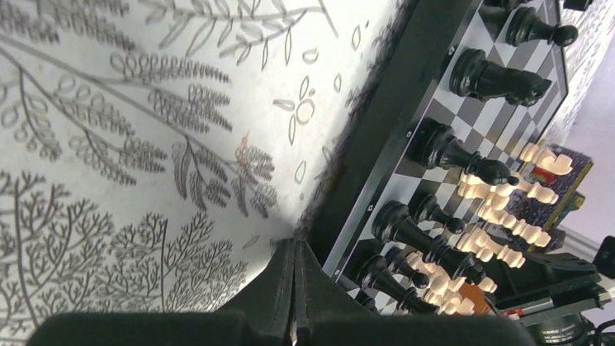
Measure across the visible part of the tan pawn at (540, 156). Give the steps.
Actual size: about 4.3 cm
Edges: (522, 150), (571, 168)
Size in pixels = sqrt((571 - 522)^2 + (168 - 150)^2) = 52 px
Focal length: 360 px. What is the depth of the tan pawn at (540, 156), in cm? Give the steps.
Depth = focal length * actual size / size in pixels = 360 * 4.3 / 52 = 29.8 cm
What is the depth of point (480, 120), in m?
0.200
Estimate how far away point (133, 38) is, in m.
0.071
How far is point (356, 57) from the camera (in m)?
0.121
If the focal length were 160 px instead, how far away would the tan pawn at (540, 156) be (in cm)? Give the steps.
Depth = focal length * actual size / size in pixels = 160 * 4.3 / 52 = 13.2 cm
